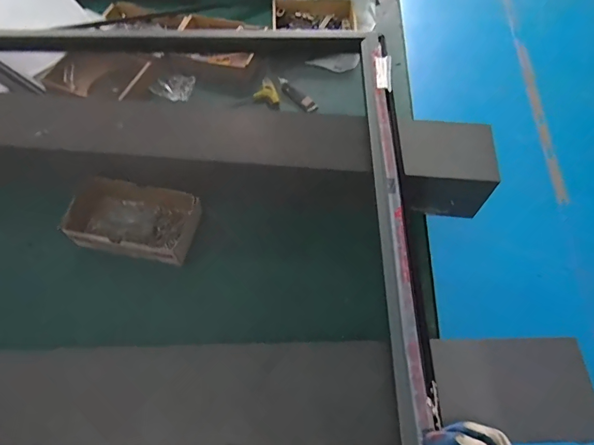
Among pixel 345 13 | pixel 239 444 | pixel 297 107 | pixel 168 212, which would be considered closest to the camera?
pixel 239 444

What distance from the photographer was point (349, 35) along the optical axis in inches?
28.28

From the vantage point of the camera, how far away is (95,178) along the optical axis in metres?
0.661

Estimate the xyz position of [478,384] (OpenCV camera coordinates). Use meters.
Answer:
(0.222, 0.198, 0.507)

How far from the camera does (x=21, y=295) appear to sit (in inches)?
31.52

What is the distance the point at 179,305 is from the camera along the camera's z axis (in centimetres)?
85.5

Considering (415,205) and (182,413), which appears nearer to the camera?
(182,413)

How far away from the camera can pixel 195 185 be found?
67.4 centimetres

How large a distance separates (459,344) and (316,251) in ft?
0.819

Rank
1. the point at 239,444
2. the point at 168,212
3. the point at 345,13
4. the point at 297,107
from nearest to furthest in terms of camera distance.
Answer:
the point at 239,444
the point at 168,212
the point at 297,107
the point at 345,13

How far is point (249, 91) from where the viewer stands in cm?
85.7

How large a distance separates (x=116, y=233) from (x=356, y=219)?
38.8 centimetres

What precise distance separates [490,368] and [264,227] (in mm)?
381

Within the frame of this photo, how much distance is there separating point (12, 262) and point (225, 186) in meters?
0.466

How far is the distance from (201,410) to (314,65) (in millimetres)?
680

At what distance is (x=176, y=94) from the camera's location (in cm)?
82.2

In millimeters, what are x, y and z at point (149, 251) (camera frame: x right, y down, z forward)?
(-225, 44, 630)

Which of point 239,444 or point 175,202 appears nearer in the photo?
point 239,444

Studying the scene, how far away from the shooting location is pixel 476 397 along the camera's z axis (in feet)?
1.665

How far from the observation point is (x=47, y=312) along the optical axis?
0.817 metres

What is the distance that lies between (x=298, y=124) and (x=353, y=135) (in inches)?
4.71

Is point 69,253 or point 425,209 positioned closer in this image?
point 425,209

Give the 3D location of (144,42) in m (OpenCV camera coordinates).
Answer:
(-0.296, -0.348, 0.801)
